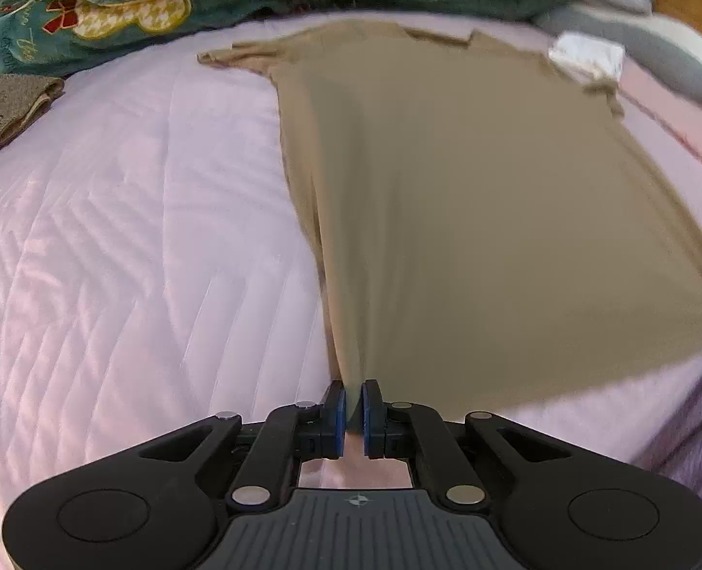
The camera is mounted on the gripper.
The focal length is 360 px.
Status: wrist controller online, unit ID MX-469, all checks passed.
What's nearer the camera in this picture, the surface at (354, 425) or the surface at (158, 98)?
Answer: the surface at (354, 425)
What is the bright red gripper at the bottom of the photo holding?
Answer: The gripper is black, not bright red.
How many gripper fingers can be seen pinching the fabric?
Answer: There are two gripper fingers.
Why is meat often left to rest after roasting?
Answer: Resting helps the meat keep more of its juices when it is cut.
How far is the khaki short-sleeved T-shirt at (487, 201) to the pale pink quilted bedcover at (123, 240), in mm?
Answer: 252 mm
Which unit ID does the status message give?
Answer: MX-469
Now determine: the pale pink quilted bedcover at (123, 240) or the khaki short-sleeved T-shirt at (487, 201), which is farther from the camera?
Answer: the khaki short-sleeved T-shirt
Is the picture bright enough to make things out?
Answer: Yes, the lighting is soft but bright enough to see things clearly.
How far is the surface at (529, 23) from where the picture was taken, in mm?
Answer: 848 mm
